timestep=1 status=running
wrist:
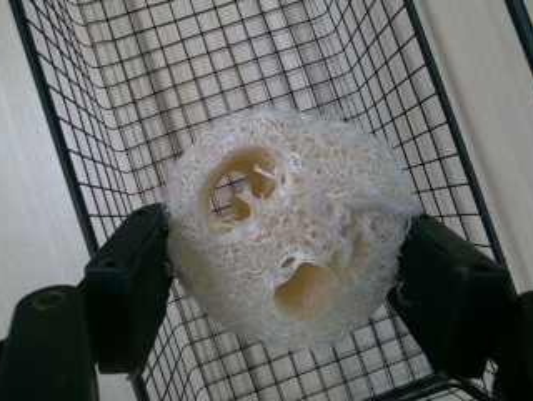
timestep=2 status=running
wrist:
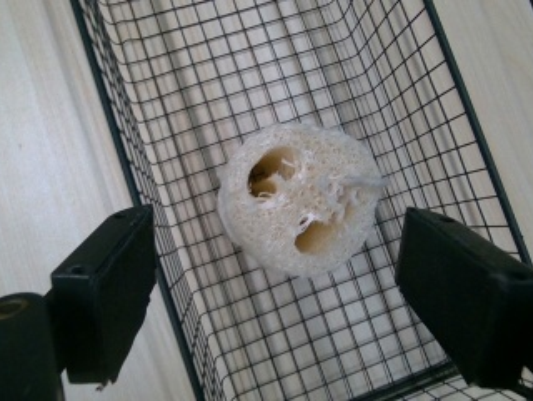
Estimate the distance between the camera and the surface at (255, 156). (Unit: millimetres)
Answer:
It's about 141 mm away.
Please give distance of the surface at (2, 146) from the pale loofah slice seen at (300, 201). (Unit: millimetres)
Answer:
It comes to 182 mm.
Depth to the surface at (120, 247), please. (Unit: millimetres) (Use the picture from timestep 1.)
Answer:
About 72 mm from the camera.
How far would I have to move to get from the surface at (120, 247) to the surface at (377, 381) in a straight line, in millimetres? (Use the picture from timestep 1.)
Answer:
It comes to 197 mm.
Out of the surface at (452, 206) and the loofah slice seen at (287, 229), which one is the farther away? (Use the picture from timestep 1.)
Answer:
It's the surface at (452, 206).
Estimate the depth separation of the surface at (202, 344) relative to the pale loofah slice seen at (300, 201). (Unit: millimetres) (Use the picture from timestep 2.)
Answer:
Just about 64 mm.
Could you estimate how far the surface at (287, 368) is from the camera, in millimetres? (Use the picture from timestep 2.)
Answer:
I'd say 214 mm.
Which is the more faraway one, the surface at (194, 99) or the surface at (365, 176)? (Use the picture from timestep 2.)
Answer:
That would be the surface at (194, 99).
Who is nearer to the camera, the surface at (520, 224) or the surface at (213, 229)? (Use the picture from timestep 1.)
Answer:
The nearer one is the surface at (213, 229).
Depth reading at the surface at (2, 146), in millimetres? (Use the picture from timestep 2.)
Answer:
I'd estimate 201 mm.
